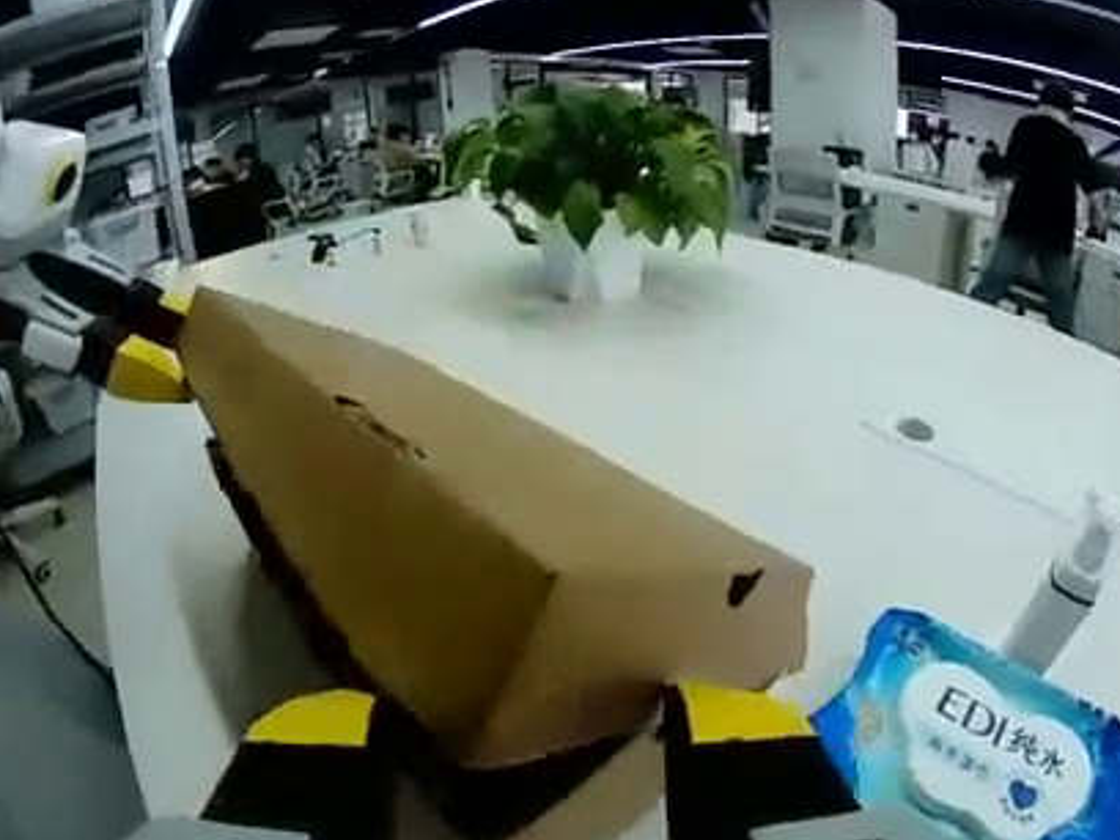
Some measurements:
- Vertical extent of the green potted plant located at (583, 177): 25.6 cm.
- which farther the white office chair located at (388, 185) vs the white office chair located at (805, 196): The white office chair located at (388, 185).
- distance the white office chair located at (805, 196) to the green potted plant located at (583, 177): 290.8 cm.
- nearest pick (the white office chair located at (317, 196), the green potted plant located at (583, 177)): The green potted plant.
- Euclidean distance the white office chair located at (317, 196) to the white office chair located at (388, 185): 85.2 cm.
